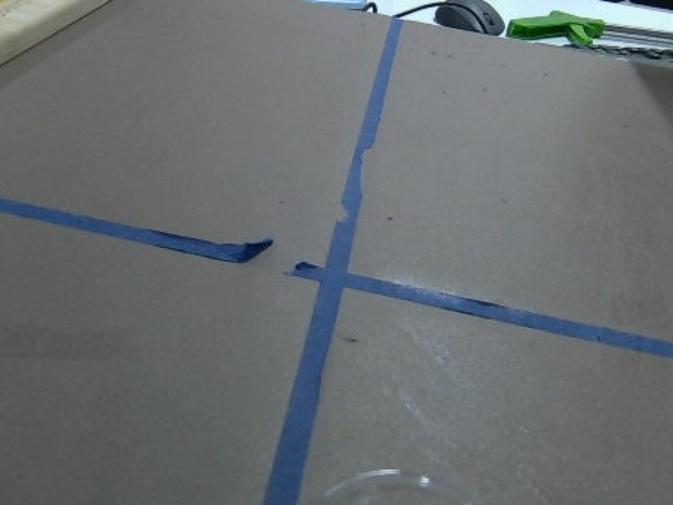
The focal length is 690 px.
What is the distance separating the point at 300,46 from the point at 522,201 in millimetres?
234

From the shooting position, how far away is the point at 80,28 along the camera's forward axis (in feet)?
1.615

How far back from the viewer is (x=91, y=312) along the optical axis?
0.258 meters

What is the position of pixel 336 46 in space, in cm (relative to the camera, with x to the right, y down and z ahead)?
(0.0, -16.3, 54.3)

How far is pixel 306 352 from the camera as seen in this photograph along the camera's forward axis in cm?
26.1

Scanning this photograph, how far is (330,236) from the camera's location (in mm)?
327

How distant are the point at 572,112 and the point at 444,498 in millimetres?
364

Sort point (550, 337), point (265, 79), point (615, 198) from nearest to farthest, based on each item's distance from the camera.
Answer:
point (550, 337) → point (615, 198) → point (265, 79)

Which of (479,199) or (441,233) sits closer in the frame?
(441,233)

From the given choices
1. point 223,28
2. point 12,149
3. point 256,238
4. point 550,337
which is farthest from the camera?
point 223,28

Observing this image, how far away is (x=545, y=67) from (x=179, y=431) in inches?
18.51

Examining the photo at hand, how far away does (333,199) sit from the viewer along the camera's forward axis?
35.4cm

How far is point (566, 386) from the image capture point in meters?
0.271

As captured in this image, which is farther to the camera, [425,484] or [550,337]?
[550,337]

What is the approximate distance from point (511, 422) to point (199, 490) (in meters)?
0.113

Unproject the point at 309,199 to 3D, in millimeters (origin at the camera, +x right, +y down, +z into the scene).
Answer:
(-14, -27, 350)

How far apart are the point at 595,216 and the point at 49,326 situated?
0.286m

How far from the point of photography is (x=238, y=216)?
1.077ft

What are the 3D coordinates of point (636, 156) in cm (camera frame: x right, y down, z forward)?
(19.4, -6.2, 46.0)

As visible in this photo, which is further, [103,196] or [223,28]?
[223,28]

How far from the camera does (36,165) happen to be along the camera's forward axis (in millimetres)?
334

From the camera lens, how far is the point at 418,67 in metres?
0.533

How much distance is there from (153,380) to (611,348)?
0.187m
